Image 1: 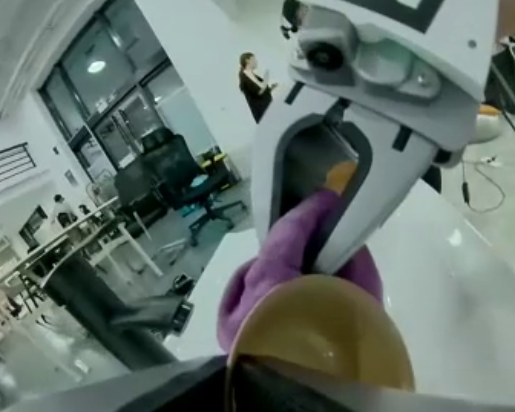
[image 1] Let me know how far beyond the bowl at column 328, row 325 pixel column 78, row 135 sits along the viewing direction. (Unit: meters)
3.89 m more distance.
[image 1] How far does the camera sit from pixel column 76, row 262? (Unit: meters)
It's roughly 0.14 m from the lens.
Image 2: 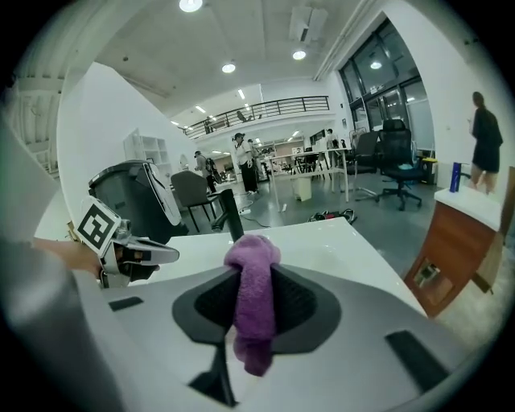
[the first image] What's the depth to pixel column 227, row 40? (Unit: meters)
Close to 2.98 m.
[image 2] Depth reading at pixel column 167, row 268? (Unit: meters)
The camera is 0.30 m from pixel column 167, row 268.
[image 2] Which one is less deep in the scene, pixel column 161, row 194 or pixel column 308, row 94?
Pixel column 161, row 194 is nearer.
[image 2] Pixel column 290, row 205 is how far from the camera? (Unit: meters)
The depth is 1.78 m.
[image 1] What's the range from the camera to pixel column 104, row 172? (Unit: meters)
Roughly 4.31 m from the viewpoint.
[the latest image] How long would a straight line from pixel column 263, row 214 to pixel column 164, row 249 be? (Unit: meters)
It comes to 1.50 m.
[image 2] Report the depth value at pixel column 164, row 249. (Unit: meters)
It's roughly 0.19 m from the lens.
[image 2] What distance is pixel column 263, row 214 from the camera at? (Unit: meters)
Around 1.66 m.
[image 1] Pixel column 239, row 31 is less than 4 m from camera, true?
yes
